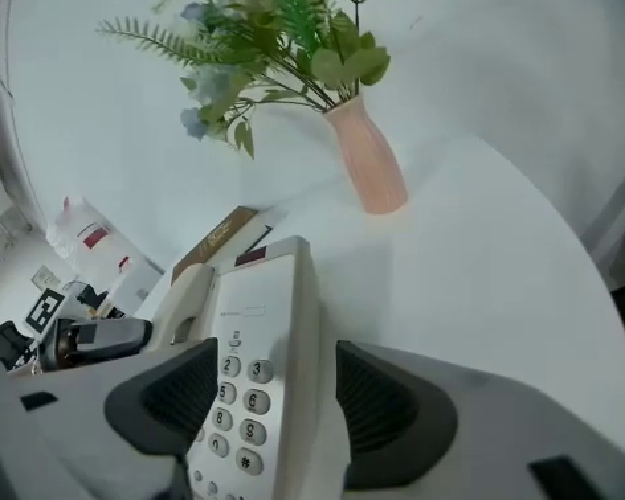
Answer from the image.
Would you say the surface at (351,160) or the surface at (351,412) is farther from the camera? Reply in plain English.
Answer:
The surface at (351,160) is the more distant one.
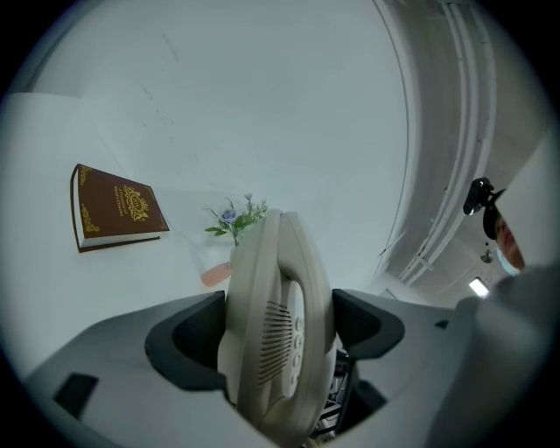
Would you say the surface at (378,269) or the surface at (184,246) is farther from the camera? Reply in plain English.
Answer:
The surface at (378,269) is the more distant one.
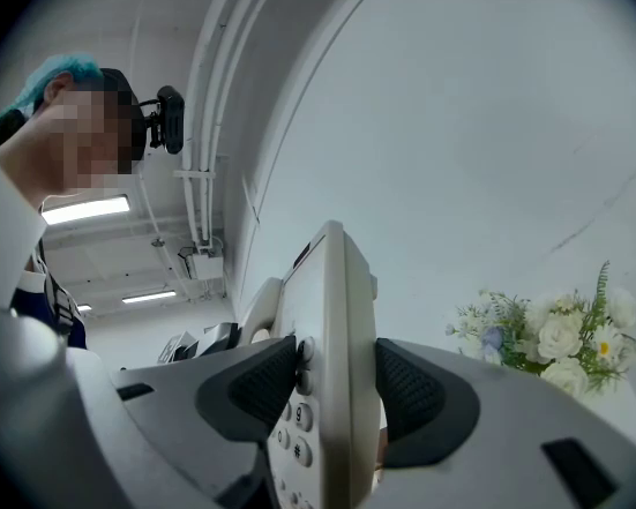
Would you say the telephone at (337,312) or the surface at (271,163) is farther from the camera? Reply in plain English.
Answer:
The surface at (271,163) is the more distant one.
